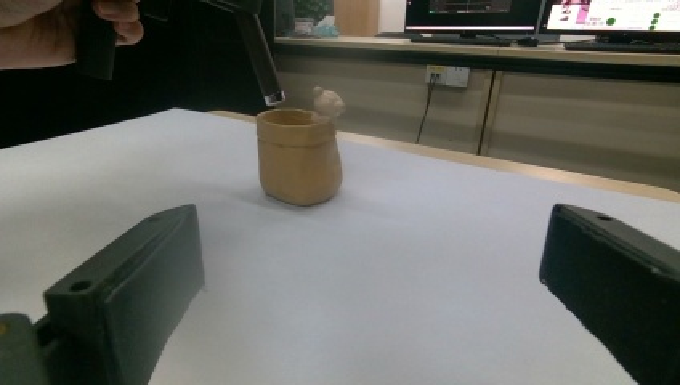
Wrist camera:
Operator: Judging by the image, how wide do you think the cup is (inches)?
Robot: 3 inches.
Operator: Please tell me the depth of the cup as seen from the camera. Answer in inches.
Robot: 12 inches.
